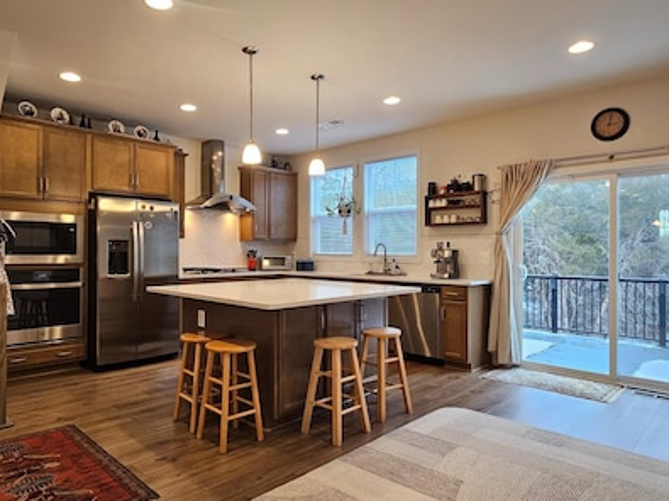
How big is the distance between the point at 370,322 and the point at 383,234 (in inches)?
96.4

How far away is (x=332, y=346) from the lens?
3022 millimetres

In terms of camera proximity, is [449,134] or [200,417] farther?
[449,134]

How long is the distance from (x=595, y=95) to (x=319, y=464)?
3968 millimetres

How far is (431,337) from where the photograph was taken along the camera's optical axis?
5016 millimetres

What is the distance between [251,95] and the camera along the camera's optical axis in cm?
436

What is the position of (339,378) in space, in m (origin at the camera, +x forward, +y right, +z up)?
(3.04, 0.03, -0.82)

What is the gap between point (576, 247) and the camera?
4.67m

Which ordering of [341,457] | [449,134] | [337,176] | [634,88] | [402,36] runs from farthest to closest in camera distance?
[337,176] → [449,134] → [634,88] → [402,36] → [341,457]

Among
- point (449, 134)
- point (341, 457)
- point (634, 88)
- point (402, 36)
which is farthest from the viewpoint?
point (449, 134)

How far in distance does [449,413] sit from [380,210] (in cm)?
322

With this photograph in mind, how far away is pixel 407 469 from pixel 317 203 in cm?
474

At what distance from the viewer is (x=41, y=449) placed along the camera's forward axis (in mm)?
2703

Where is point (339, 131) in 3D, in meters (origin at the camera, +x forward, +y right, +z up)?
(5.71, 0.05, 1.45)

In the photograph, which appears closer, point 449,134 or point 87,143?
point 87,143

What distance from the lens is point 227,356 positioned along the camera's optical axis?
113 inches

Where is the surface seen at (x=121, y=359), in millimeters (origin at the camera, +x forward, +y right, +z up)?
(4630, -2161, -1103)

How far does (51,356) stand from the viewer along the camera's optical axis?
4.33 metres

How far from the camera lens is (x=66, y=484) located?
2.32 m

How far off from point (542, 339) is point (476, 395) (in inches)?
57.2

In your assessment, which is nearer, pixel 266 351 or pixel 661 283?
pixel 266 351

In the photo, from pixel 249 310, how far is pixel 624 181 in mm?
3518

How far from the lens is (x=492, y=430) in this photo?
3099 millimetres
